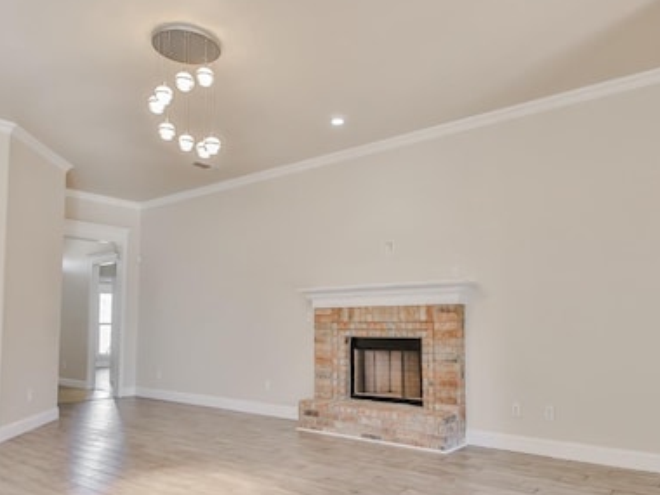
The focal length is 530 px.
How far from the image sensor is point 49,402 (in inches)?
255

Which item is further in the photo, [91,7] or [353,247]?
[353,247]

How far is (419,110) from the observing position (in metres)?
5.13

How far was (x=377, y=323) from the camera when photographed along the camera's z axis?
18.6ft

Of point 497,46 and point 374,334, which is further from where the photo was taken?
point 374,334

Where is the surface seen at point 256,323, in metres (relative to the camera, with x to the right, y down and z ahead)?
(-0.95, 1.02, 6.99)

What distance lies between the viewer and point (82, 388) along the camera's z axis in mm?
9668

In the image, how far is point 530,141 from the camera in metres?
4.93

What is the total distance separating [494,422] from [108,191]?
20.9ft

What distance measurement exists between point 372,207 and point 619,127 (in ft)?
8.47

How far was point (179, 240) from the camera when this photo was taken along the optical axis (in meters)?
8.21

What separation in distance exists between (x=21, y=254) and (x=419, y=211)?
4248 millimetres

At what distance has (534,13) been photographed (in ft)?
11.7

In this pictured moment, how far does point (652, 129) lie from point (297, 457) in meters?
4.04

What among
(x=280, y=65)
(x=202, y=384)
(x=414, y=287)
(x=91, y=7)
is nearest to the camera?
(x=91, y=7)

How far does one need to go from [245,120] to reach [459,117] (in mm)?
2108

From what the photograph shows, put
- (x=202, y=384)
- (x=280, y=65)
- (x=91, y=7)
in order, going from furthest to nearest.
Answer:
(x=202, y=384) → (x=280, y=65) → (x=91, y=7)

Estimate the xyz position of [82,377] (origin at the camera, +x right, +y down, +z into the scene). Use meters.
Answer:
(-4.48, 2.40, 9.79)

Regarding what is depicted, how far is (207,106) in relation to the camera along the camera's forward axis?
518 cm

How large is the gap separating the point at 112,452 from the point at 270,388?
2216 mm

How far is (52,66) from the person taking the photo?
4.40 m

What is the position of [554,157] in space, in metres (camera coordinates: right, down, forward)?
(2.03, -0.80, 4.76)
